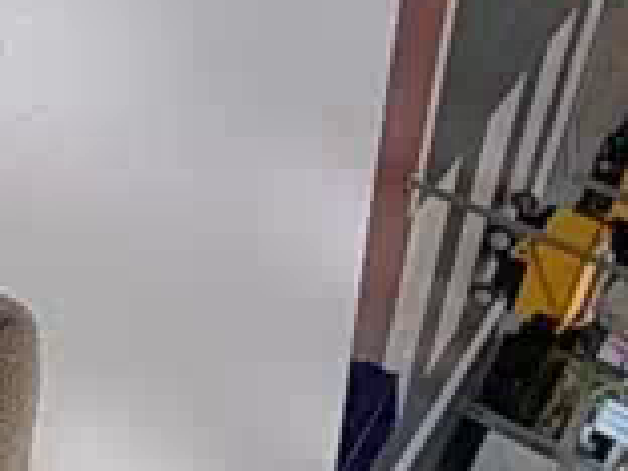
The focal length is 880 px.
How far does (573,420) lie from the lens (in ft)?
26.38

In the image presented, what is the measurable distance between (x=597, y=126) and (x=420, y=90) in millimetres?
4419

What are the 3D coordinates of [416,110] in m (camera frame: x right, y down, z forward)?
(0.391, -0.486, 3.379)

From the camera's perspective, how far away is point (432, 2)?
3.08m

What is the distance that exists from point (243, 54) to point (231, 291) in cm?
13.9

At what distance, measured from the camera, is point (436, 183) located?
395.2cm

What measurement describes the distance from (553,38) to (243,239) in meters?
4.87

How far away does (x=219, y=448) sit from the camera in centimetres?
53.3

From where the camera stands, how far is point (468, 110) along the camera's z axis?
13.157ft

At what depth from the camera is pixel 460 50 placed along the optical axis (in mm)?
3560

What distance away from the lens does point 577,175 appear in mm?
7368

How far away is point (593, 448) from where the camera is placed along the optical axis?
27.450 ft

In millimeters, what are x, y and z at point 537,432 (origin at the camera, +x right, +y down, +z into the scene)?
(2002, 1771, 8046)

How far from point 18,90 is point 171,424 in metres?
0.24

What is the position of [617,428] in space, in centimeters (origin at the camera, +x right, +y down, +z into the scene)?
(281.8, 179.2, 833.0)

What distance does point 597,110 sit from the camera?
6979 mm

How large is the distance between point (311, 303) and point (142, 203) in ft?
0.82
